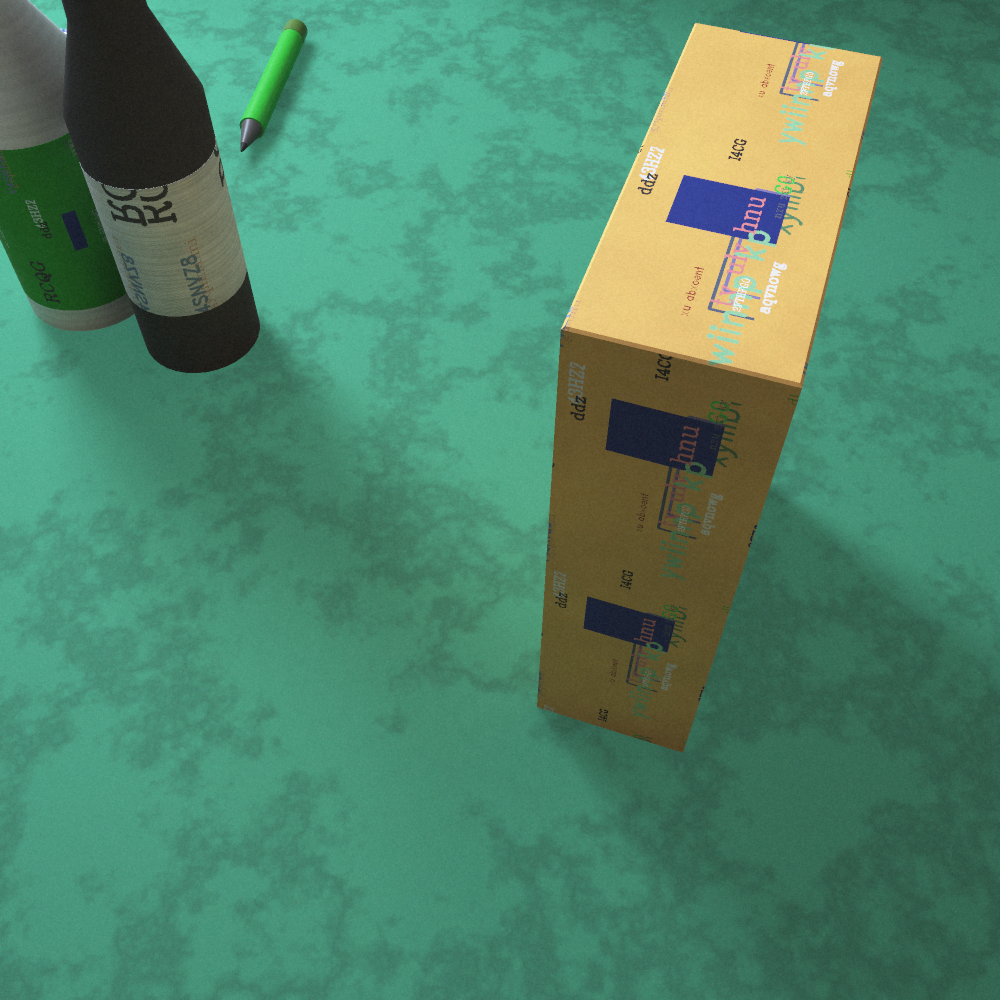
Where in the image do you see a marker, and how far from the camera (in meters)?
[272,82], 0.697 meters

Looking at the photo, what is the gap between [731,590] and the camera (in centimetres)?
34.6

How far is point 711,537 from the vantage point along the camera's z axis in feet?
1.076

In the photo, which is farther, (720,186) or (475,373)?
(475,373)

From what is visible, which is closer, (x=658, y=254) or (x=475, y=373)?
(x=658, y=254)

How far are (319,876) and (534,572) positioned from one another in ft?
0.522

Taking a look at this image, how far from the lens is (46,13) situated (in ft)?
2.528

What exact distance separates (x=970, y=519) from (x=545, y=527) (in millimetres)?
198

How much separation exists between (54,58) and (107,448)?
177 millimetres

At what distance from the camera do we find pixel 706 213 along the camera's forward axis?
1.010 ft

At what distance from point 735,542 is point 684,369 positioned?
0.070 meters

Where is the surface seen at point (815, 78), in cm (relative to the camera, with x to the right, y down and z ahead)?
(9.9, -13.2, 34.7)

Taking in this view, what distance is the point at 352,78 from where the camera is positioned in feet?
2.376

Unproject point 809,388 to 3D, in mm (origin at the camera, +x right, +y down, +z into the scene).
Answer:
(157, -57, 562)

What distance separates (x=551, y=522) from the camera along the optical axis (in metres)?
0.350

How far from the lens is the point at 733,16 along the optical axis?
0.769 metres

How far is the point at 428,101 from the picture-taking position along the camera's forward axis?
709 millimetres

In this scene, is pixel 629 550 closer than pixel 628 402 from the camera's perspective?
No
